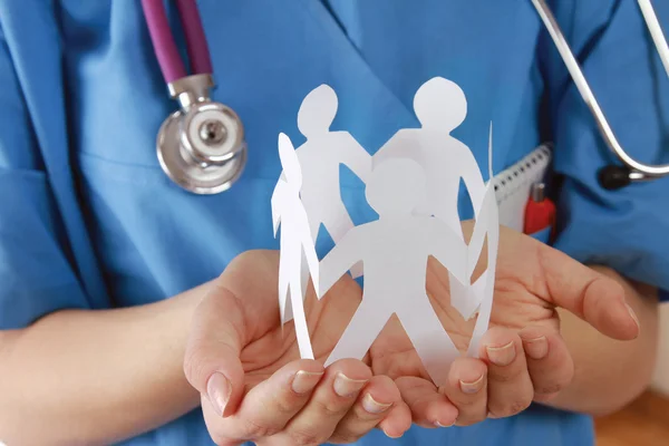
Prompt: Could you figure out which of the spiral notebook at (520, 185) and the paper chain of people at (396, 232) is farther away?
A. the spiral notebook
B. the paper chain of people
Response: A.

